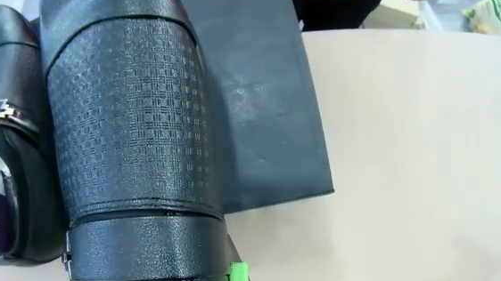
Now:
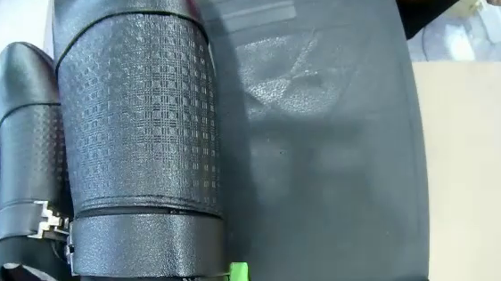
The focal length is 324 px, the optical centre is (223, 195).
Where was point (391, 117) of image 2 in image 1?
[280, 48]
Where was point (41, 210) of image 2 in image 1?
[1, 106]
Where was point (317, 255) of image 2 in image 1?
[225, 165]
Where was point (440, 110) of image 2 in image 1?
[343, 67]
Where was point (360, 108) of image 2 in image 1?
[253, 43]
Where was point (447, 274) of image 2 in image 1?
[365, 208]
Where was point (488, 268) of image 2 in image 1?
[409, 203]
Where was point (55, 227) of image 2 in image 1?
[9, 117]
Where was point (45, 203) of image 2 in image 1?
[5, 102]
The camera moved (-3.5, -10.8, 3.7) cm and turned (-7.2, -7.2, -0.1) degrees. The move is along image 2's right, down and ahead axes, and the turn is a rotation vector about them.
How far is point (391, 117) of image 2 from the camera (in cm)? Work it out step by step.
Same point in image 1: (280, 48)
Lens distortion: too large to triangulate
Estimated depth: about 20.1 cm
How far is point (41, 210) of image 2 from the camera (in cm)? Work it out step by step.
Same point in image 1: (1, 106)
Lens distortion: too large to triangulate
Estimated depth: about 18.2 cm
